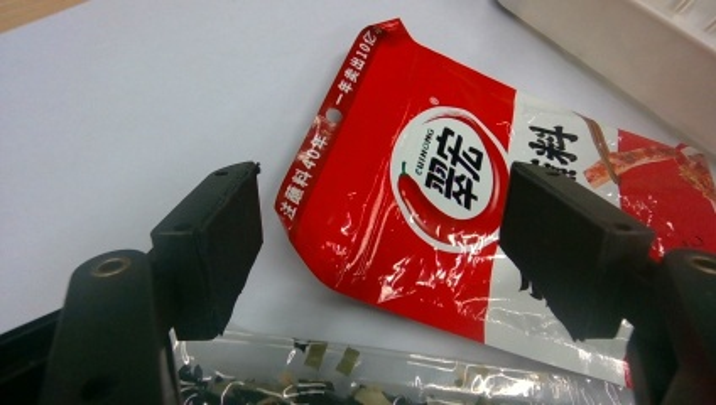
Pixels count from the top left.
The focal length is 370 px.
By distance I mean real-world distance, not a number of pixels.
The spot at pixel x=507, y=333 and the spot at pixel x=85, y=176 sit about 0.194 meters from each other.
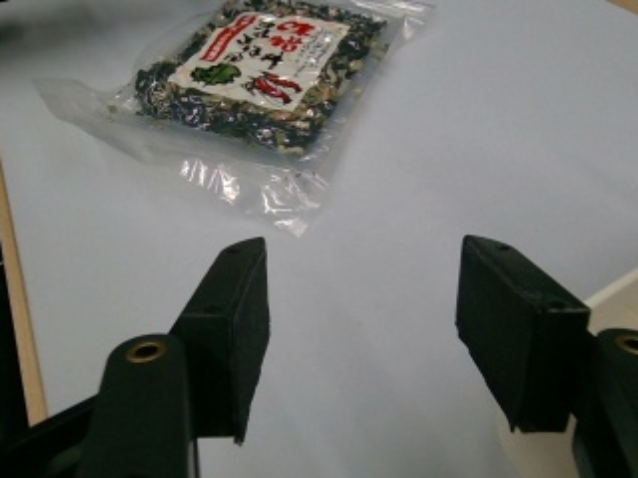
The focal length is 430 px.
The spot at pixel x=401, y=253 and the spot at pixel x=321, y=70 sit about 0.162 meters from each other.
